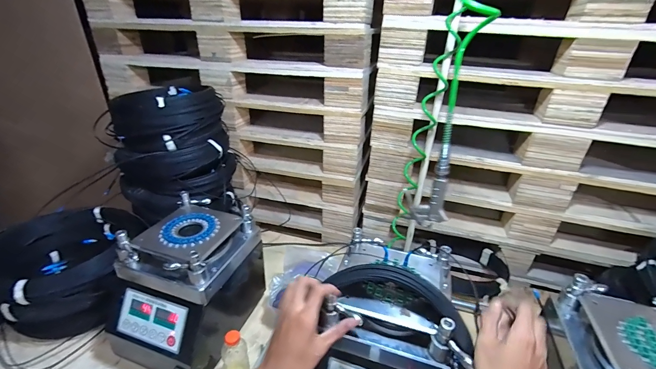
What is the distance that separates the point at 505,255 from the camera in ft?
3.150

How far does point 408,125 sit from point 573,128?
41.5 centimetres

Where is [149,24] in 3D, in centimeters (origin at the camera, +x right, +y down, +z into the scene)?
(-61.2, -54.8, 103.2)

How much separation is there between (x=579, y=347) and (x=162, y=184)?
3.382ft

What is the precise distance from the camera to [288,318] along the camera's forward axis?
42.9 cm

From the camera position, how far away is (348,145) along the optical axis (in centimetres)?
102.0

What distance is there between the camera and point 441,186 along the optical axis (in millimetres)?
578

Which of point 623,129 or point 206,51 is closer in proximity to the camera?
point 623,129

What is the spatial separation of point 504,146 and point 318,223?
2.369ft

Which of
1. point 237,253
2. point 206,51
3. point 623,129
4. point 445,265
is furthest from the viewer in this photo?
point 206,51

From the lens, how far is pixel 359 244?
63.6 cm

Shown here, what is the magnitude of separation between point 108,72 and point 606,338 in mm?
1702

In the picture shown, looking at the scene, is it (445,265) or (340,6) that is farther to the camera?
(340,6)

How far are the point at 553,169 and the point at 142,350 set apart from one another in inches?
42.78

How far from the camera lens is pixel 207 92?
0.933 metres

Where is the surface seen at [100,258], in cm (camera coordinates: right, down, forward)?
(-52.9, 17.1, 70.0)

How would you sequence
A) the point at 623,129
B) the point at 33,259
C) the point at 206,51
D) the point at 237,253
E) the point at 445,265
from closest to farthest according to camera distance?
1. the point at 445,265
2. the point at 237,253
3. the point at 623,129
4. the point at 33,259
5. the point at 206,51

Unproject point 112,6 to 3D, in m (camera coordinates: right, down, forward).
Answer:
(-0.816, -0.672, 1.140)

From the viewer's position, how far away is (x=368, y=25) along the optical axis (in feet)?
3.013

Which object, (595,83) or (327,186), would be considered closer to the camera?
(595,83)

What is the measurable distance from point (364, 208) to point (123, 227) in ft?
2.533

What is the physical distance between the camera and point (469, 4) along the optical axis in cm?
44.7

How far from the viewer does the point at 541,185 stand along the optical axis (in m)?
0.872
